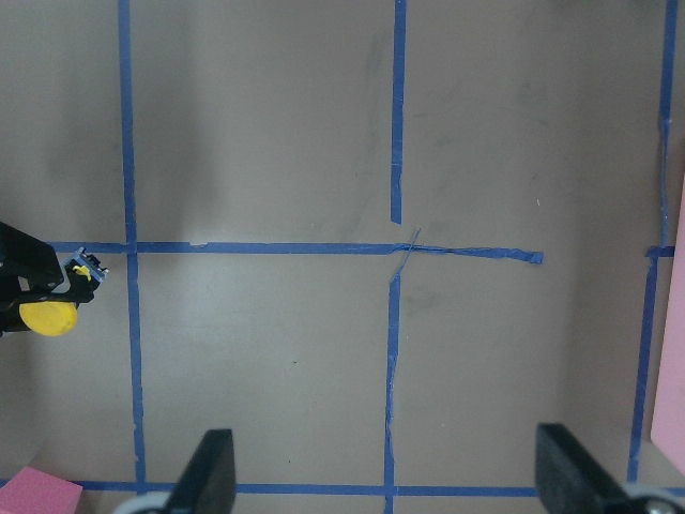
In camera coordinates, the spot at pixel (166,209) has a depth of 0.452 metres.
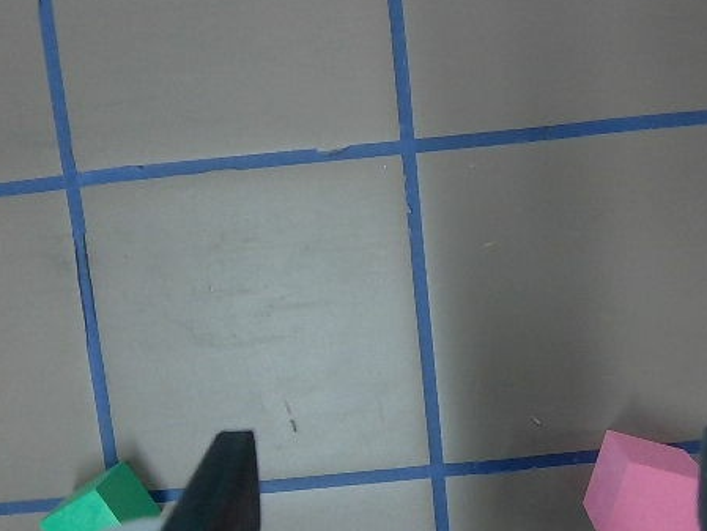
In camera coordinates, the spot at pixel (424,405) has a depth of 0.528 metres.
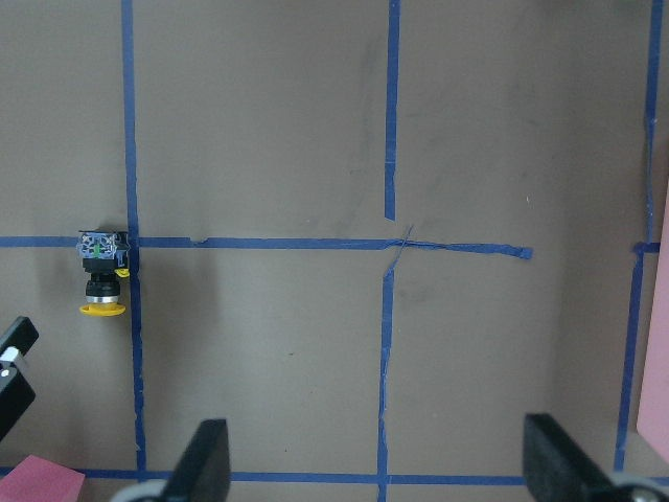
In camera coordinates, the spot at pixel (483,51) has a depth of 0.435 metres.
